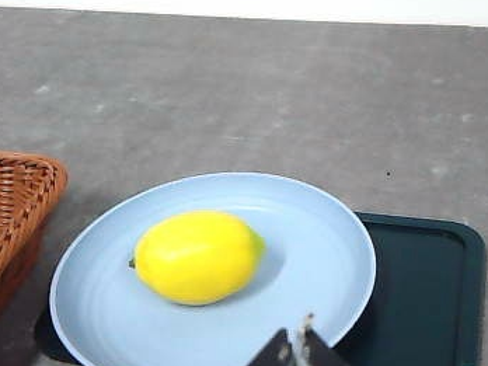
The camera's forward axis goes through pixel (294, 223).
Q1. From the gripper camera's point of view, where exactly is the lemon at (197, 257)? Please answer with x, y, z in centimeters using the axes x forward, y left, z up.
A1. (36.3, 5.6, -1.9)

